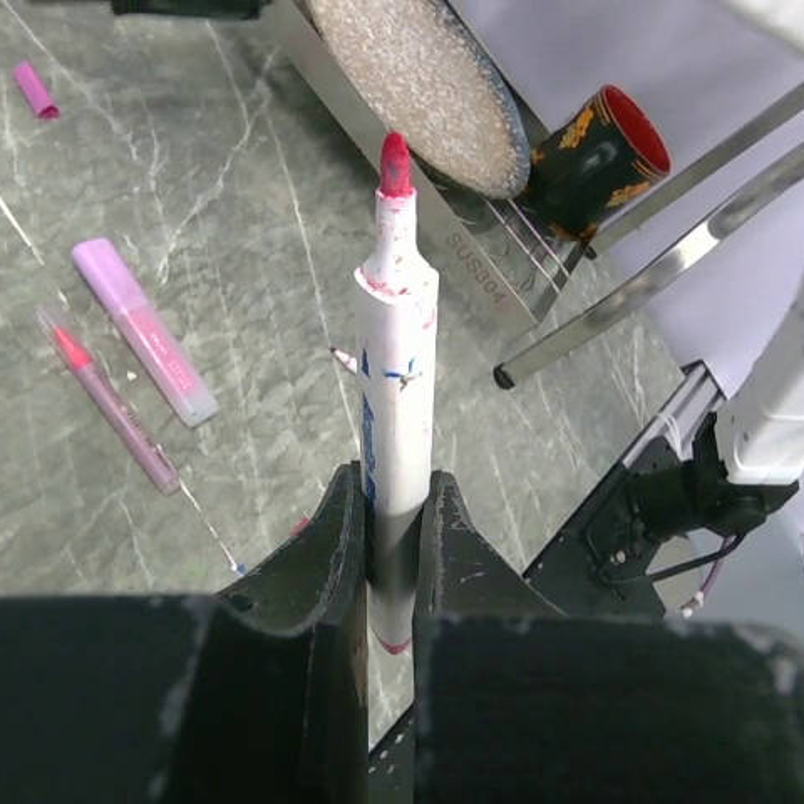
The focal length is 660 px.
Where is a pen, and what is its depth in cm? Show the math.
Pixel: (72, 352)
Opposite edges: (40, 309), (175, 490)
Size in the image = sqrt((175 - 40)^2 + (490 - 309)^2) = 226 px
Real size ≈ 12.0 cm
Depth = focal length * real size / size in the image = 660 * 12.0 / 226 = 35.0 cm
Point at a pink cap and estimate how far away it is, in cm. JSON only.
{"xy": [27, 79], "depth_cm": 38.4}
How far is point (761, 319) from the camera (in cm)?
77.4
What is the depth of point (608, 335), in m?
0.715
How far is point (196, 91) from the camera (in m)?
0.473
